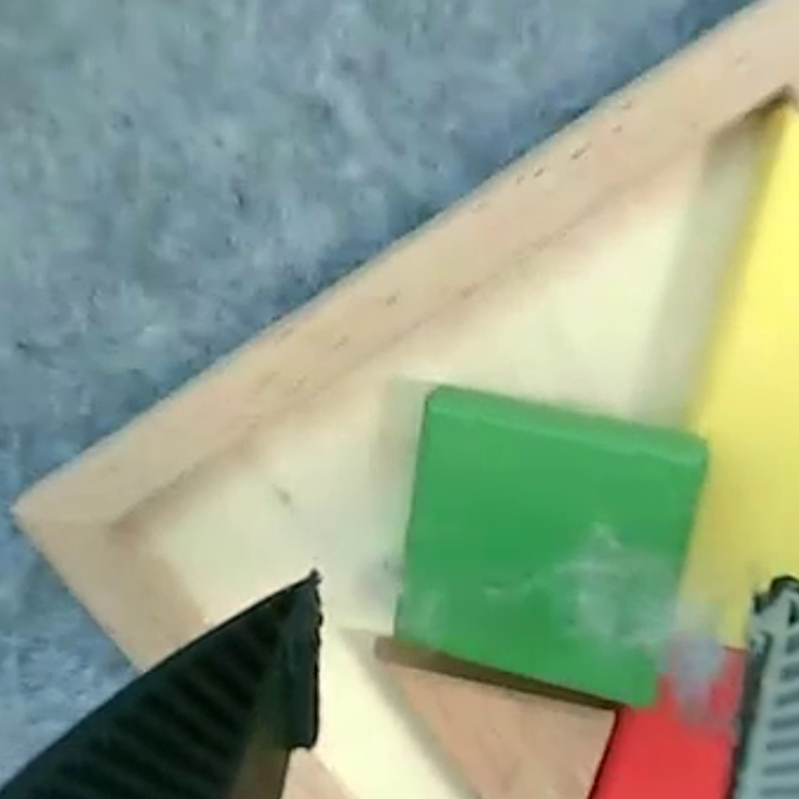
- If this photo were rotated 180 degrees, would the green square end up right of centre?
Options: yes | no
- no
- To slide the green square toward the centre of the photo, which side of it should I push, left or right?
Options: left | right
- right
